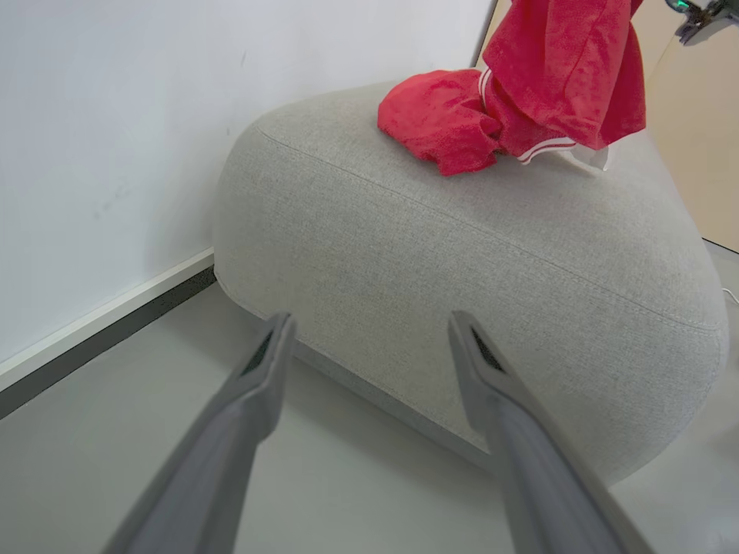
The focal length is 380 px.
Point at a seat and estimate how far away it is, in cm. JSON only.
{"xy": [485, 278], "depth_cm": 33.2}
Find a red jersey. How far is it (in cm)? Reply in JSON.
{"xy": [562, 70], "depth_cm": 29.4}
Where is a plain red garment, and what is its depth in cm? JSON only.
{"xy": [435, 124], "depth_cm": 33.8}
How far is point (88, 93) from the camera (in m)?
0.35
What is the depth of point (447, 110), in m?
0.34
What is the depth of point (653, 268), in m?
0.32
